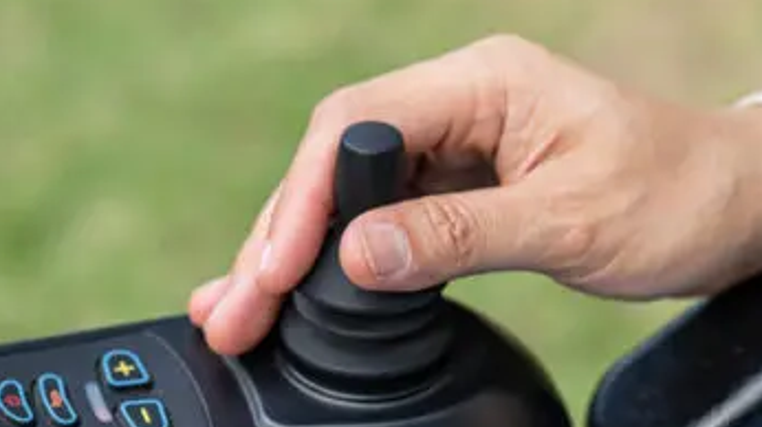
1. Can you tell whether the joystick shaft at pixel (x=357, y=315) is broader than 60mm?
nope
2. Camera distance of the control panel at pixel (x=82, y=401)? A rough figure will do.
Somewhere near 56cm.
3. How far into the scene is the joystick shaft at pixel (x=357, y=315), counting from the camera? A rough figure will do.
I'd estimate 57cm.
